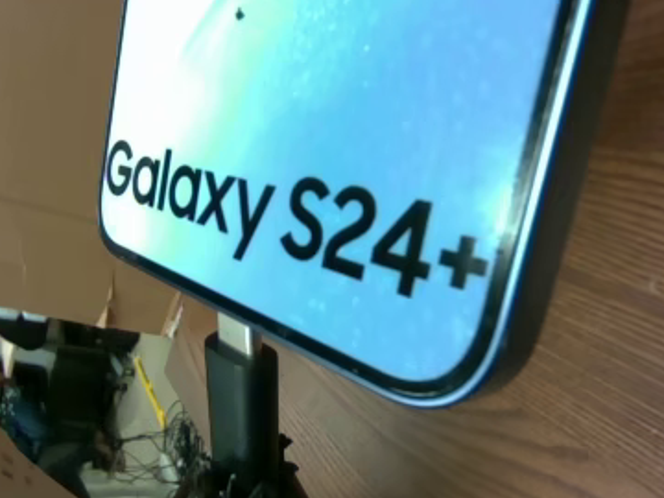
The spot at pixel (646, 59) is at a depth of 14.5 inches.
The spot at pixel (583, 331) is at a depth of 14.2 inches.
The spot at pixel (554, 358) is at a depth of 14.6 inches.
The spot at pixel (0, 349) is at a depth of 124.0 inches.
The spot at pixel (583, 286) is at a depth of 14.4 inches.
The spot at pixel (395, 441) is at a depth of 18.1 inches.
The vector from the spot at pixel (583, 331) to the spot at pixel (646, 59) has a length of 6.3 inches.
